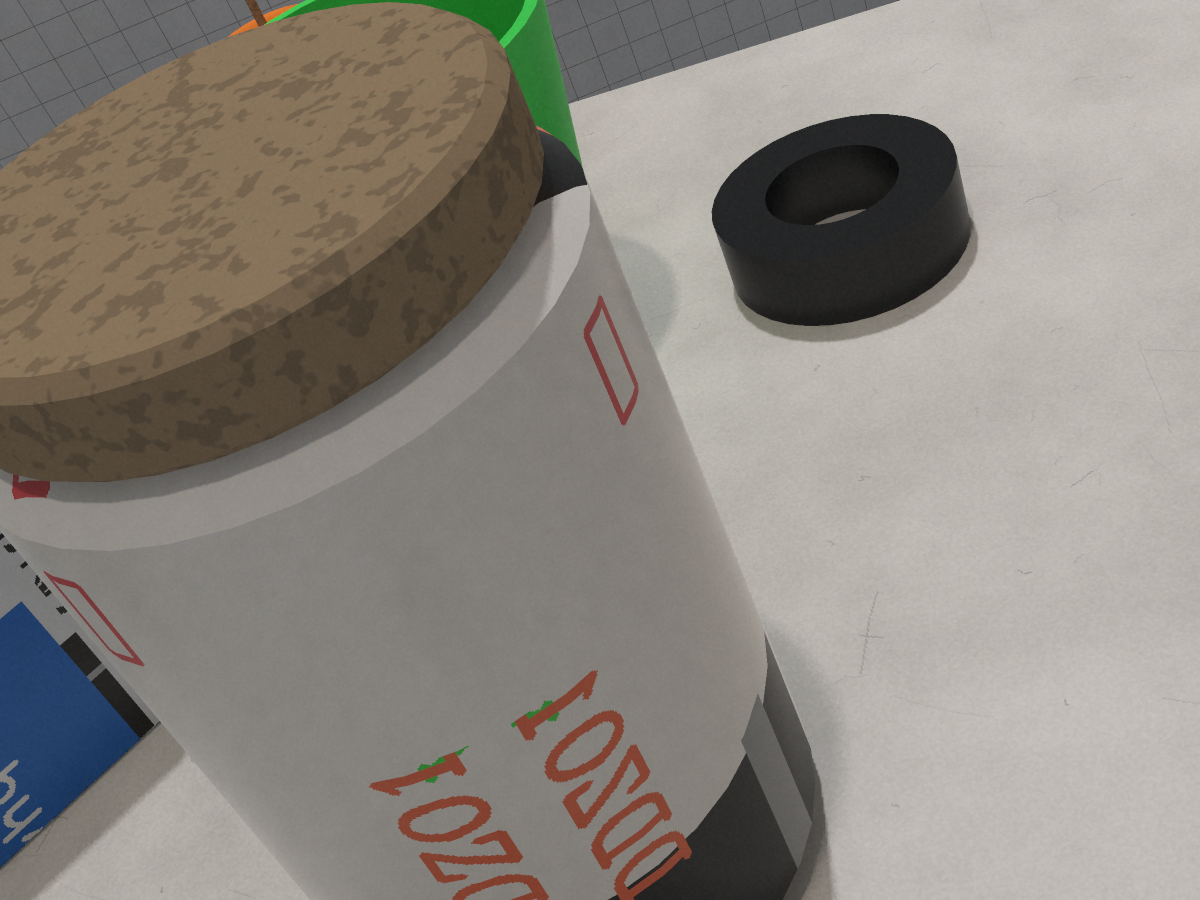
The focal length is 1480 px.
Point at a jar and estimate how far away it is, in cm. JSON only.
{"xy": [386, 477], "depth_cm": 15.5}
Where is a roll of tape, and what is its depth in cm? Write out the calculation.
Location: (853, 249)
Endpoints: (723, 254), (962, 186)
Span in pixels = √((962 - 723)² + (254 - 186)²) = 248 px
True span ≈ 5.6 cm
Depth = focal length × true span / span in pixels = 1480 × 5.6 / 248 = 33.4 cm
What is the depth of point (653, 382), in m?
0.190
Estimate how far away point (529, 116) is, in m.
0.174
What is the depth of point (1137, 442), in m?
0.284
